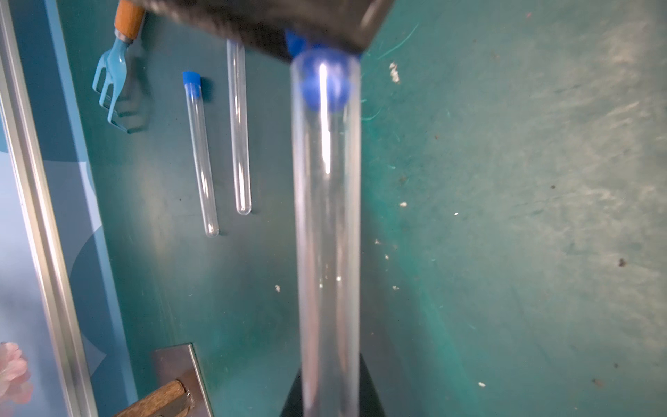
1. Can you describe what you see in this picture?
A clear tube with a blue stopper is close to the camera above a worn green surface, where two more tubes, a small blue hand fork and a wooden-handled tool with a metal blade are lying.
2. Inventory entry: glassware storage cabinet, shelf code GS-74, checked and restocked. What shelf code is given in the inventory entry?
GS-74
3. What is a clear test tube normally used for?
Holding small samples or liquids
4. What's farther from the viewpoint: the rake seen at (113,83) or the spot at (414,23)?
I think the rake seen at (113,83).
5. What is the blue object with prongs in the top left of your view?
A small hand rake or fork
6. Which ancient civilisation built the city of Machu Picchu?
The Inca built Machu Picchu in the 15th century.
